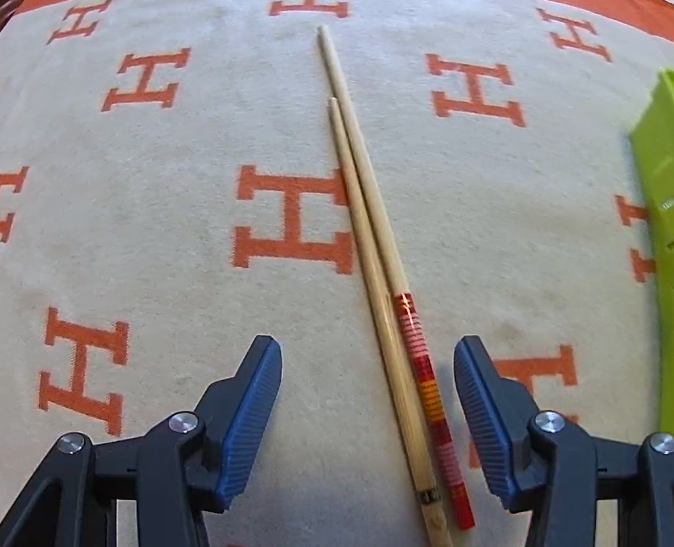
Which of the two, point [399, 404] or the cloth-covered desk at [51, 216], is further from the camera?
The cloth-covered desk at [51, 216].
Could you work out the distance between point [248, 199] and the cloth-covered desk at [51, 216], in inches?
Around 4.0 inches.
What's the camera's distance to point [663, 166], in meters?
Around 0.141 meters.
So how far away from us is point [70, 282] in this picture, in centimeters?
Around 14.8 centimeters.
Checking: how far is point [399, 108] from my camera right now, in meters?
Around 0.173 meters.
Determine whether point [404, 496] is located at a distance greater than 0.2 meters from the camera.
No.
